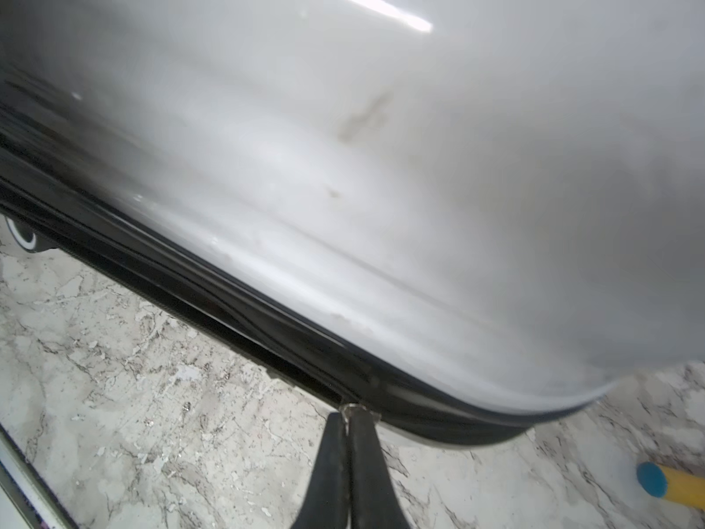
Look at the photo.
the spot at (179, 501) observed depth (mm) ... 265
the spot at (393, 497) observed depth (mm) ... 65
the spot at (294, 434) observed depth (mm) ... 289
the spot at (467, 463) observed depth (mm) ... 287
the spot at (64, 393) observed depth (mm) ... 292
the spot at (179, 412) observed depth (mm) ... 290
